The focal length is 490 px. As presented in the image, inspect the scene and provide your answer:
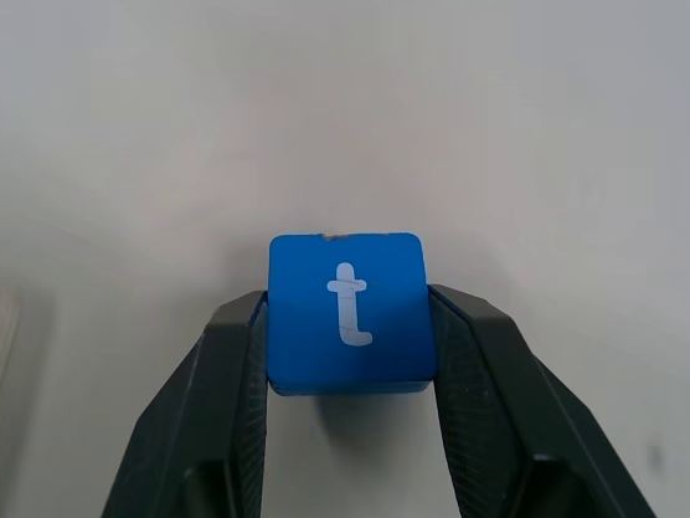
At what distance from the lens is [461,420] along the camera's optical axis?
7.7 centimetres

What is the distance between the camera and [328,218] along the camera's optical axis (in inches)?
4.99

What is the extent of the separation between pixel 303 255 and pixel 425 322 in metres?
0.028

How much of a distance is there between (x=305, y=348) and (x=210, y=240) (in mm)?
47

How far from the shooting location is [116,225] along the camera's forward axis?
12.2 cm

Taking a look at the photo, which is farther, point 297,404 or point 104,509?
point 297,404

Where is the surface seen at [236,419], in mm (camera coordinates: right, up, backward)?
(-14, -20, -61)

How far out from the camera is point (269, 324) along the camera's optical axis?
93 mm

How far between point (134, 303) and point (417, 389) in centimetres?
6.8

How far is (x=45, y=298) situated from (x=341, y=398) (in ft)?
0.241

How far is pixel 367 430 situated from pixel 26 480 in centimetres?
6.9

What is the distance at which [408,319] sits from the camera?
0.307 feet

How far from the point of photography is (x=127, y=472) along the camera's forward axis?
0.189ft

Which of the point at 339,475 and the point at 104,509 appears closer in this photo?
the point at 104,509

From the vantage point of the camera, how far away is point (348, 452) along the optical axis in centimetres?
10.1

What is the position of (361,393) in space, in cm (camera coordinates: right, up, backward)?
(0.3, -2.5, -9.2)

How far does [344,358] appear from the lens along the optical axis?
0.090 meters

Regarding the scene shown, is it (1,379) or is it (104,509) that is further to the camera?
(1,379)

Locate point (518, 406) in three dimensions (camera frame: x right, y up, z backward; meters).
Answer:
(0.022, -0.019, -0.063)

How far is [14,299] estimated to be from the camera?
111 millimetres

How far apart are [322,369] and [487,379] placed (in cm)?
3.2
